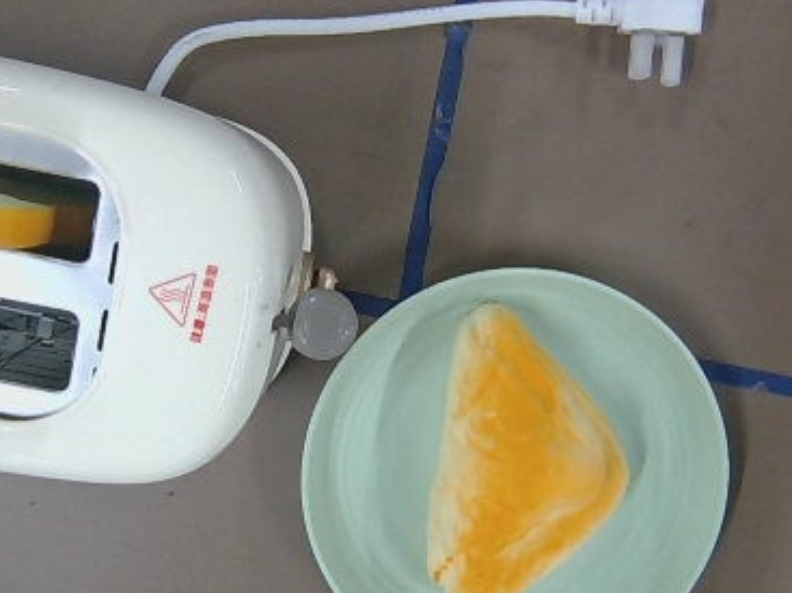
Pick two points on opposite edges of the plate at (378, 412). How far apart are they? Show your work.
True size ≈ 19.9 cm
Opposite edges: (316, 409), (716, 533)
Apparent size = sqrt((716 - 316)^2 + (533 - 409)^2) = 419 px
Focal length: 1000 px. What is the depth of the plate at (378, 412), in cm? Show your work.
Distance from the camera = focal length * true size / apparent size = 1000 * 19.9 / 419 = 47.5 cm
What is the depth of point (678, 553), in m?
0.481
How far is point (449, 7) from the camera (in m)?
0.458
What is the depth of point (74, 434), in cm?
32.2
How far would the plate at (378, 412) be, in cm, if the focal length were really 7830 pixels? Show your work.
Distance from the camera = focal length * true size / apparent size = 7830 * 19.9 / 419 = 371.9 cm
